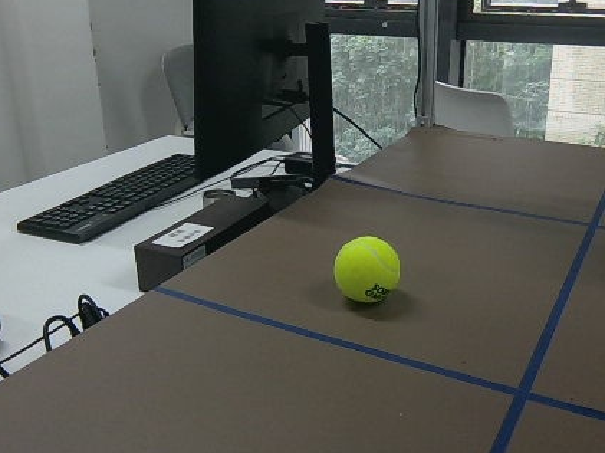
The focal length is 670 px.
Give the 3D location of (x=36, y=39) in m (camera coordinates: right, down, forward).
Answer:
(-0.872, -0.616, 2.239)

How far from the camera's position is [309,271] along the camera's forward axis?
0.77 m

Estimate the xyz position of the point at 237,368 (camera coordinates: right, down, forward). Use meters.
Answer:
(-0.056, 0.125, 0.598)

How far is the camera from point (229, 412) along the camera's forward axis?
545 mm

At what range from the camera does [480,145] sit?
1.21 meters

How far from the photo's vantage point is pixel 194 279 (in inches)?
29.94

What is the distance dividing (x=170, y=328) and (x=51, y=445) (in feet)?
0.56

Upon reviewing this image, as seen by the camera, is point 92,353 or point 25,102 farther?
point 25,102

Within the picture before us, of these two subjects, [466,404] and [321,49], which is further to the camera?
[321,49]

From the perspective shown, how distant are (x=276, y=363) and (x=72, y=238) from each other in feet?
2.04

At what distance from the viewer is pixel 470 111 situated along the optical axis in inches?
78.95

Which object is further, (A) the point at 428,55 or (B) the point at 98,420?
(A) the point at 428,55

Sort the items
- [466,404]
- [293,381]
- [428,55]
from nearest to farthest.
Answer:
[466,404]
[293,381]
[428,55]

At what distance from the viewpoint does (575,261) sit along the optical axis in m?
0.77

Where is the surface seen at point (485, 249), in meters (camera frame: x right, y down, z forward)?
(0.224, 0.028, 0.806)

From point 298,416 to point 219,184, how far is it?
0.84 m

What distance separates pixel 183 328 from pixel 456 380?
26.7 centimetres

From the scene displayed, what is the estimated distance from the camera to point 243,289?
732 mm

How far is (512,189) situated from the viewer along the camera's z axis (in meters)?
1.00

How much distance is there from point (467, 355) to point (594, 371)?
0.358 feet

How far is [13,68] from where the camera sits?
2315mm

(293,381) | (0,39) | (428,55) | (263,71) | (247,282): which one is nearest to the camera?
(293,381)

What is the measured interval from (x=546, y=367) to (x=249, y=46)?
0.66m
